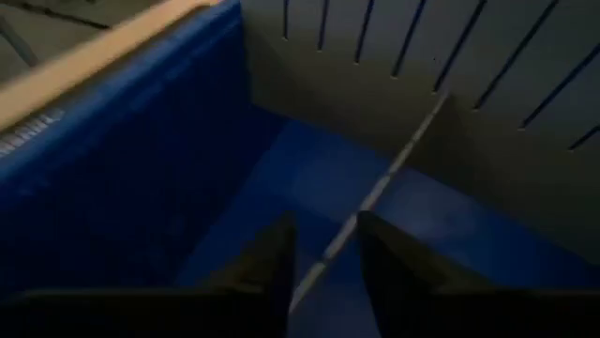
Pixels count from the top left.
Which direction along each gripper axis, and how far, to get the fingertips on the slotted divider seen at column 450, row 56?
A: right: 8.2 cm, up: 5.9 cm and forward: 10.5 cm
B: right: 8.2 cm, down: 5.9 cm and forward: 10.5 cm
C: left: 8.2 cm, down: 5.9 cm and forward: 10.5 cm
D: left: 8.2 cm, up: 5.9 cm and forward: 10.5 cm
A
